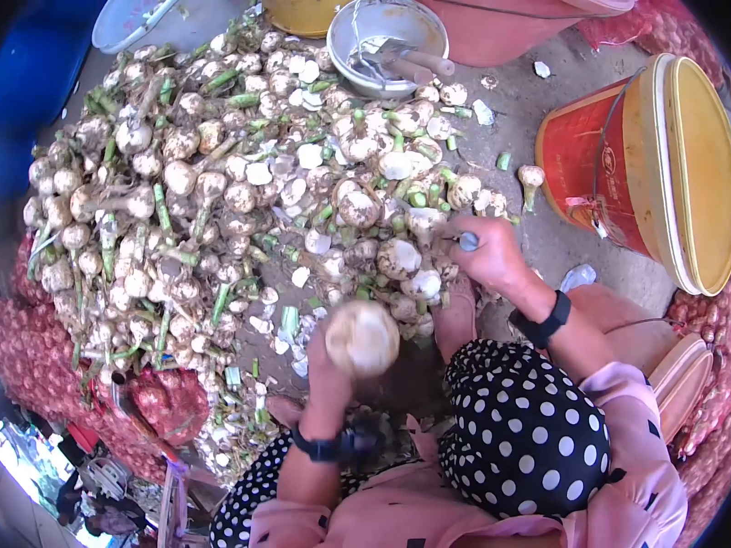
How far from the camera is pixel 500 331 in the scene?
0.569m

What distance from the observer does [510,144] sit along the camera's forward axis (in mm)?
462

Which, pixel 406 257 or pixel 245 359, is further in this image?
pixel 245 359

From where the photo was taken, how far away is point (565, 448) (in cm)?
13.5

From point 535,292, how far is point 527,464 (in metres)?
0.190

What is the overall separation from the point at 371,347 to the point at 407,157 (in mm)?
282

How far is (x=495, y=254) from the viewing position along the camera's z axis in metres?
0.279

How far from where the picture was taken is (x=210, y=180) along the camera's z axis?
0.336 meters

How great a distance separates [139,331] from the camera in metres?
0.387

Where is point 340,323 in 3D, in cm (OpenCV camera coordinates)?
(-2.0, 4.0, 22.6)

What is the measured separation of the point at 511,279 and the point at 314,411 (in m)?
0.260

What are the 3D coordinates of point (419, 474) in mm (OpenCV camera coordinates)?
(80, 287, 322)

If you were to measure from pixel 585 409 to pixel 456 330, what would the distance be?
345 mm

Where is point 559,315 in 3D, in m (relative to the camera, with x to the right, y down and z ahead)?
(0.221, 0.045, 0.261)

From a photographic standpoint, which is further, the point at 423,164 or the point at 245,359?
the point at 245,359

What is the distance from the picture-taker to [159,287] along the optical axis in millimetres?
363

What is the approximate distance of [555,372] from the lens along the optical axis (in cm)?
21.9

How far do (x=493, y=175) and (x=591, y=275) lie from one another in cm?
31.3

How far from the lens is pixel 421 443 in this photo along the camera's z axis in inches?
14.61

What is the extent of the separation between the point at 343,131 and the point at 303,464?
1.506ft
